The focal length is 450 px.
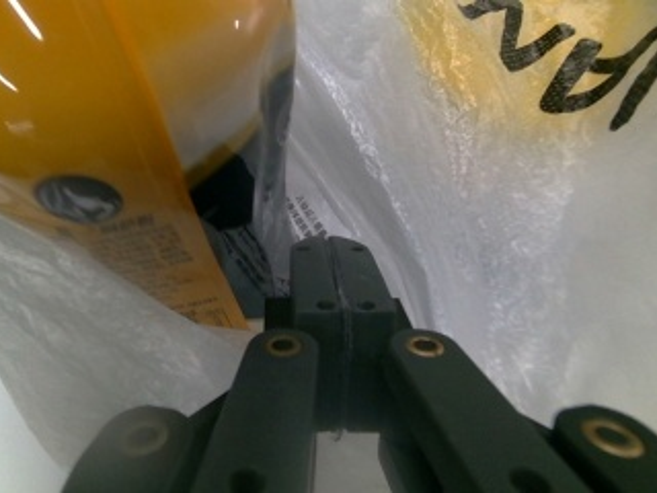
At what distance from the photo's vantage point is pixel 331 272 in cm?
9.3

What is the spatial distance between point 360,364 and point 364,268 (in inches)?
0.84

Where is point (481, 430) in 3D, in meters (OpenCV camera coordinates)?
(0.018, 0.022, 0.056)

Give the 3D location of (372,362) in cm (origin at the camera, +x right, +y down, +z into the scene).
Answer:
(0.8, 2.1, 8.2)

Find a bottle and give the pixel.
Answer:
[58,114]

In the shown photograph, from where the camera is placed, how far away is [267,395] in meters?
0.060

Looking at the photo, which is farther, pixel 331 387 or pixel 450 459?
pixel 331 387

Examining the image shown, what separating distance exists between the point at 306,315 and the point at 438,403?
2.8 cm

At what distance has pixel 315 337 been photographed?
0.265 ft

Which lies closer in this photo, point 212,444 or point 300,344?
point 212,444

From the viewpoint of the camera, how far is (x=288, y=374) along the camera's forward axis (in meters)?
0.064

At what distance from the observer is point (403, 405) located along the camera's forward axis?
6.7 centimetres

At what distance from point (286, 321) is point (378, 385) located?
21 mm

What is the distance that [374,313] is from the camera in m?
0.081

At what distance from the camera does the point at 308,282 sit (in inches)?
3.48

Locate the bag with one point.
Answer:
[518,206]

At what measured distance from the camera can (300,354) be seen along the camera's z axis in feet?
0.226

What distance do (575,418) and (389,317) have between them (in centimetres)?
3.1
